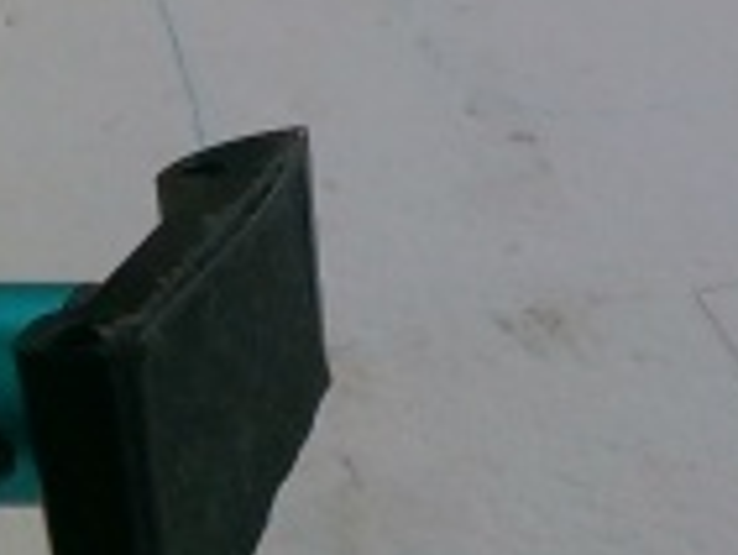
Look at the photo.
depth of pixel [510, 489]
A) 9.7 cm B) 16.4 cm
B
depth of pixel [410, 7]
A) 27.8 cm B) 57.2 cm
A
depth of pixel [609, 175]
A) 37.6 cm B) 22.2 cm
B
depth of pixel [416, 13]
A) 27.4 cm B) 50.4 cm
A
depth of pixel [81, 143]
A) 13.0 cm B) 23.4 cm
B
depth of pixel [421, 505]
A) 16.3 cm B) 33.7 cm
A
